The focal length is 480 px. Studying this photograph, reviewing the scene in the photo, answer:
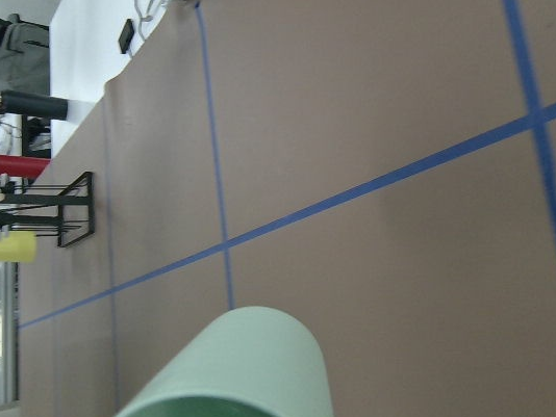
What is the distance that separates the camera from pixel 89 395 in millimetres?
994

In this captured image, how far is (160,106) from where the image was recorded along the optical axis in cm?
78.0

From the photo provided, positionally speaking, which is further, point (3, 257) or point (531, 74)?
point (3, 257)

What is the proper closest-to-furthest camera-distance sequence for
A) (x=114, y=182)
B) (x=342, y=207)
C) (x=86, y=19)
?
(x=342, y=207), (x=114, y=182), (x=86, y=19)

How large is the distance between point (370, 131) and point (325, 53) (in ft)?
0.34

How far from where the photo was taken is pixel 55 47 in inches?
67.91

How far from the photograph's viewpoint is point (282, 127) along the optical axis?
0.53 meters

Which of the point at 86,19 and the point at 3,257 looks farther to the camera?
the point at 86,19

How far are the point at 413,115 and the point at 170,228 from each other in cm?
45.3

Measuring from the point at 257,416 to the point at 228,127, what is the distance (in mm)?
454

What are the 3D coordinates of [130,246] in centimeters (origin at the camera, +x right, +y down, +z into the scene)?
(-25.9, 6.8, 85.5)

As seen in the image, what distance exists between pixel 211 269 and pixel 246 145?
6.85 inches

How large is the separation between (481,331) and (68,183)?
1062mm

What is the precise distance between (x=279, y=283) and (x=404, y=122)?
224 mm

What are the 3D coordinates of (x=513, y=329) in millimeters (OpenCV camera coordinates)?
(164, 84, 327)

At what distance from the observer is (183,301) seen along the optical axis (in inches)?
27.43

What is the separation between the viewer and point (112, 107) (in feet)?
3.11

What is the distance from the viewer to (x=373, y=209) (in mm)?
428

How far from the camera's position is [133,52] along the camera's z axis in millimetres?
1158

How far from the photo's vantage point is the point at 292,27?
526 millimetres

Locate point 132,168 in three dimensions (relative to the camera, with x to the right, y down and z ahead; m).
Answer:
(-0.256, -0.070, 0.860)

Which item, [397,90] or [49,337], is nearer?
[397,90]

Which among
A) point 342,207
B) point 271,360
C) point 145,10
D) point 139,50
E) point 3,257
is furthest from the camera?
point 145,10
